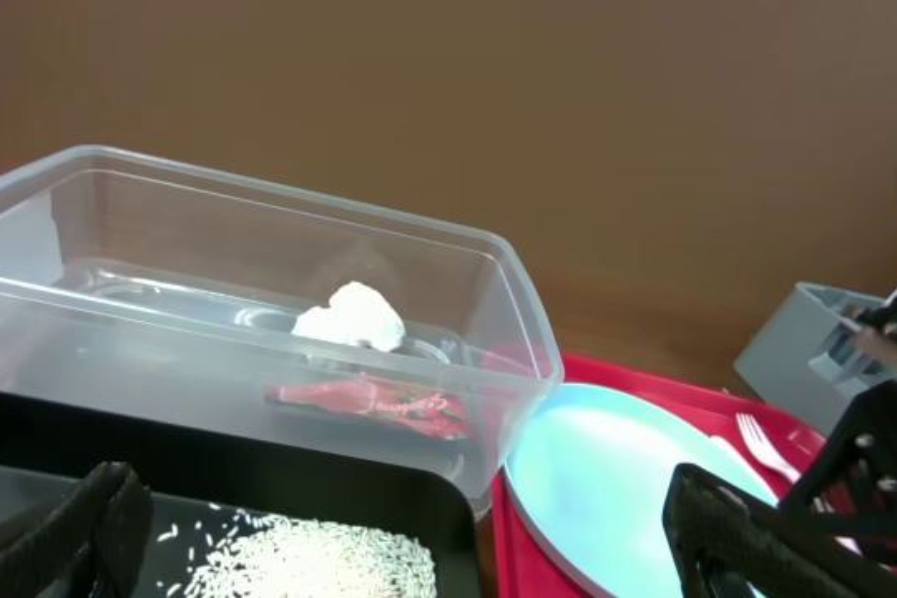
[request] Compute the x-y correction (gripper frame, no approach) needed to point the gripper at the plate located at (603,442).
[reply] 0.141 metres to the right, then 0.191 metres down
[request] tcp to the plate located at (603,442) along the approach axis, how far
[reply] 0.234 metres
